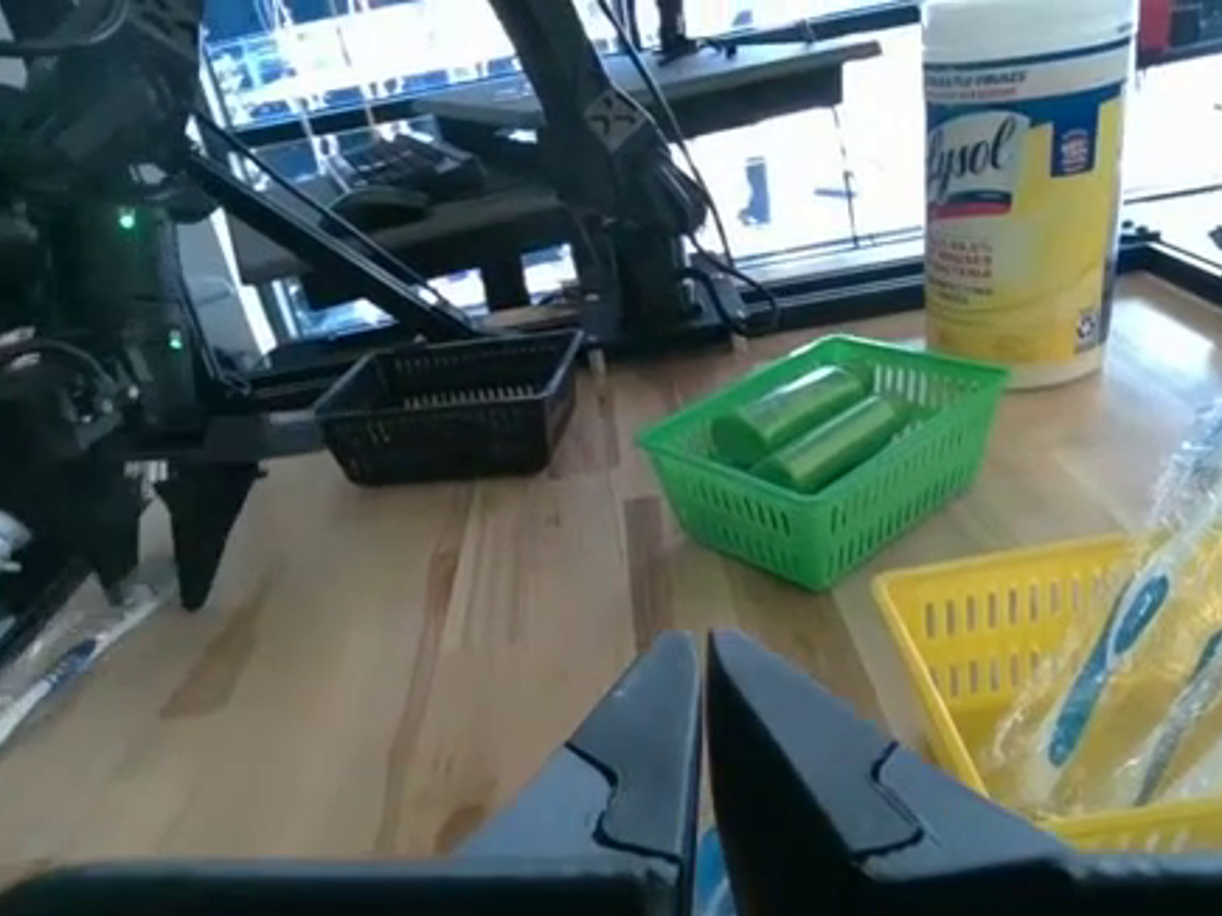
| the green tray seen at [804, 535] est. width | 17 centimeters |
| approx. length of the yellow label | 16 centimeters |
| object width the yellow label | 10 centimeters |
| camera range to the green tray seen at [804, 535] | 38 centimeters |
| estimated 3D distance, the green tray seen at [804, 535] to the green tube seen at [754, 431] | 7 centimeters |
